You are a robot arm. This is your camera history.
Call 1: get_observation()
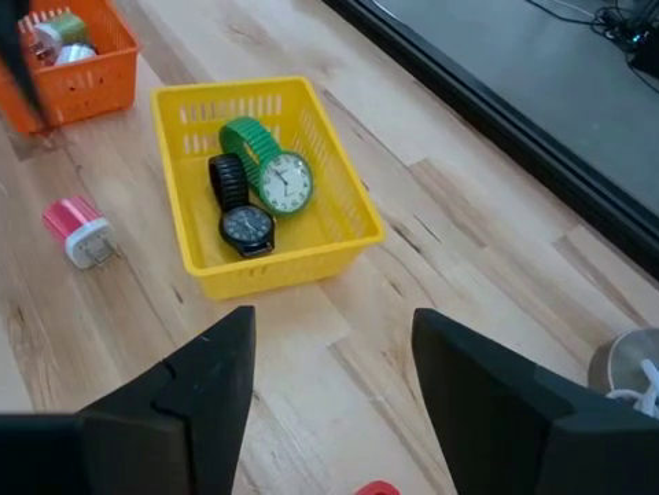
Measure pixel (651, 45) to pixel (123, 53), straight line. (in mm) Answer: 2745
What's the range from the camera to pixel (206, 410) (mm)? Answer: 66
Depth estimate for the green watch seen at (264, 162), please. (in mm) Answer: 298
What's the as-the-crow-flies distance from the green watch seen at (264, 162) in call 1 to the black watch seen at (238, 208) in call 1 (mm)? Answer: 35
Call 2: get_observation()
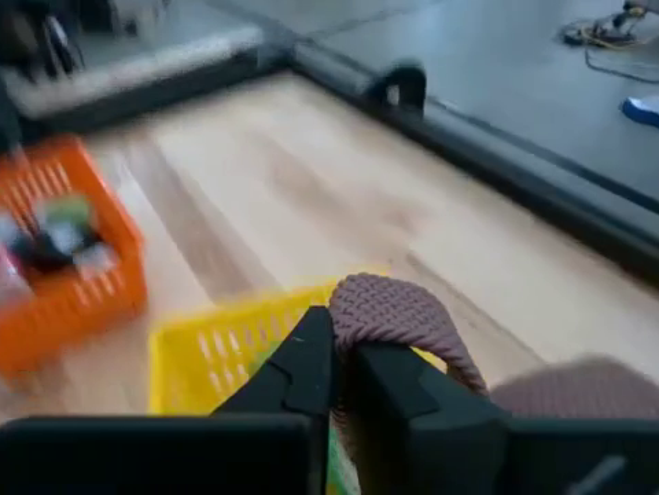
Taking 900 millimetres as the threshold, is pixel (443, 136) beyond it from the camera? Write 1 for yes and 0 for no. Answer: 0
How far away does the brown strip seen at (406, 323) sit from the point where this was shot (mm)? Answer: 91
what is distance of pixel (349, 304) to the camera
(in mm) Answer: 97
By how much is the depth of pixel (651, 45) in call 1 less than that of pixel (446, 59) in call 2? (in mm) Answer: 373
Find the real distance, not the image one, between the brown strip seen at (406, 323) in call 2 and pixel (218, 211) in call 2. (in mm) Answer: 310
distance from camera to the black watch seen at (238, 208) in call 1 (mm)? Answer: 298
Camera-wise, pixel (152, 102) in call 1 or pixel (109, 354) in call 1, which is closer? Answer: pixel (109, 354) in call 1
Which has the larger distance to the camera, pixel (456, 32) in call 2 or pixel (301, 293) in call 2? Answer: pixel (456, 32) in call 2
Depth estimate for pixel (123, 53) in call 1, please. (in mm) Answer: 318
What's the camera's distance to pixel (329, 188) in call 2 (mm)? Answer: 388
